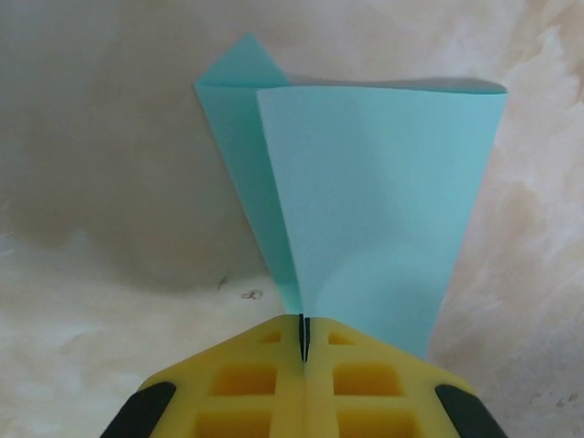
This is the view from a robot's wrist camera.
* **axial distance tip to the paper at (x=371, y=171):** 26 millimeters.
* **wrist-cam end effector alignment to the paper at (x=371, y=171):** 16 millimeters to the right, 30 millimeters up.
